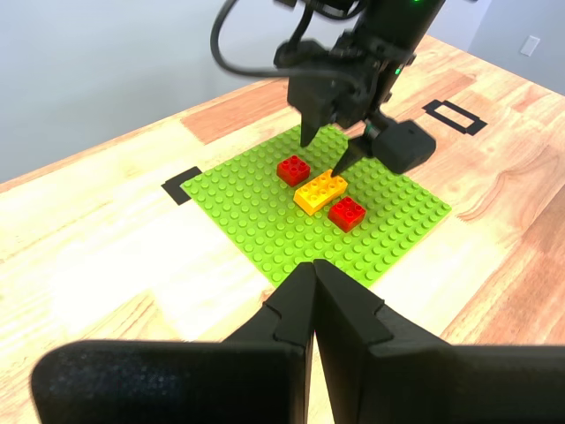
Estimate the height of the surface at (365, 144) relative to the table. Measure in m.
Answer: Around 0.122 m
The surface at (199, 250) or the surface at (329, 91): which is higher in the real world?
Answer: The surface at (329, 91)
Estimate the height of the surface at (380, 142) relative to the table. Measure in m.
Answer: Around 0.141 m
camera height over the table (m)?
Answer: Around 0.329 m
